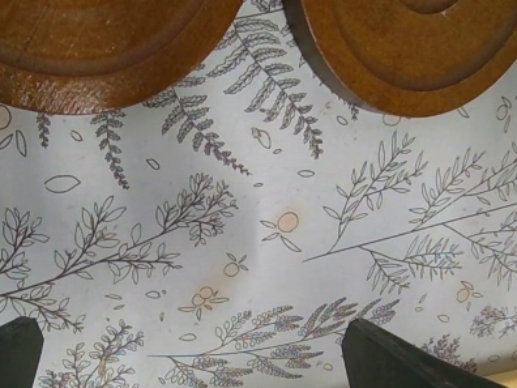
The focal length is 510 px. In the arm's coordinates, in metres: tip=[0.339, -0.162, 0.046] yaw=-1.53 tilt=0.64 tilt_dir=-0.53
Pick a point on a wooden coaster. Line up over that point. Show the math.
Wooden coaster: pixel (406, 29)
Where the gripper would land: (154, 286)
Offset right in the picture ~ 0.088 m
Offset up in the picture ~ 0.086 m
Picture right, in the arm's axes = (cos(yaw), sin(yaw)) = (cos(-1.53), sin(-1.53)) = (0.041, -0.999)
Picture up, in the arm's axes = (-sin(yaw), cos(yaw)) = (0.999, 0.041)
Move = offset right * picture right + offset up * picture up = 0.088 * (0.041, -0.999) + 0.086 * (0.999, 0.041) = (0.090, -0.084) m
New position = tip + move = (0.339, -0.162) + (0.090, -0.084) = (0.429, -0.246) m
Distance to move = sqrt(0.090**2 + (-0.084)**2) = 0.123 m
Already lined up (within 0.02 m)? 0.123 >= 0.02, so no
